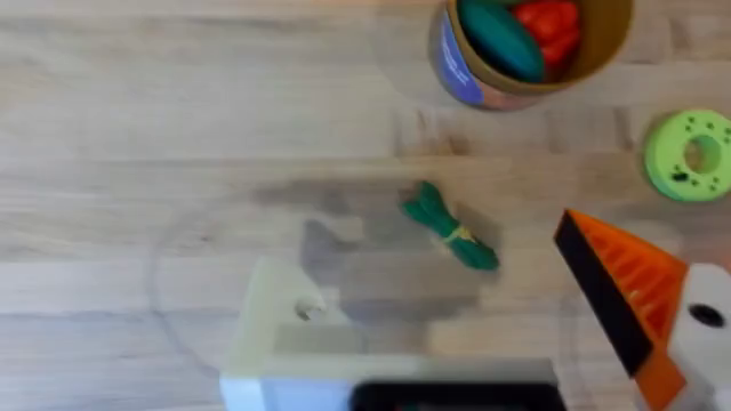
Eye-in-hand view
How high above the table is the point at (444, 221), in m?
About 0.023 m.

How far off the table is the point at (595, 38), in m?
About 0.063 m.

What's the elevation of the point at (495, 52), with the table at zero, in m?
About 0.090 m.

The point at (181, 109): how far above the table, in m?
About 0.000 m.

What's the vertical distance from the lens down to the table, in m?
About 0.393 m.

